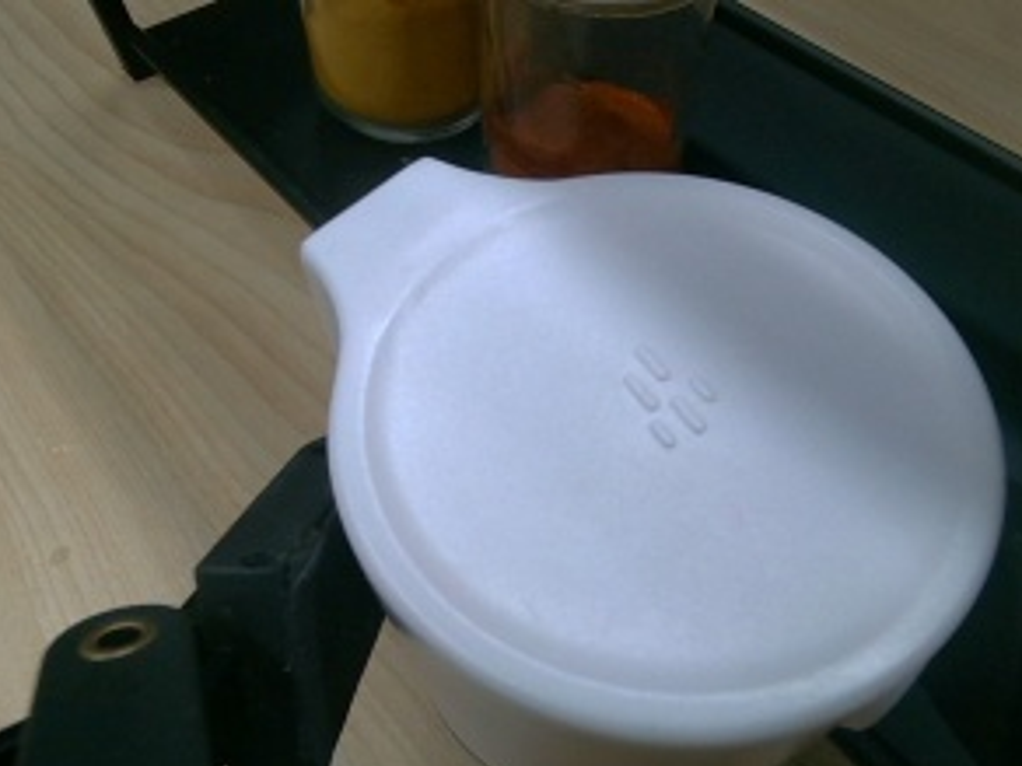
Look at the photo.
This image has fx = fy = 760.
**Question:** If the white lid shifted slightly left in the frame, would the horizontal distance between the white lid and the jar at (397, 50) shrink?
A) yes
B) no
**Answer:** A

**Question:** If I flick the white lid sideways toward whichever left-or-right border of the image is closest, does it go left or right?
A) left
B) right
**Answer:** B

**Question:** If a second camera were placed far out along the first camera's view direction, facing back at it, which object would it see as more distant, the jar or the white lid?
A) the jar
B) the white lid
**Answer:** B

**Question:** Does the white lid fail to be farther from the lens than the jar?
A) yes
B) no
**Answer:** A

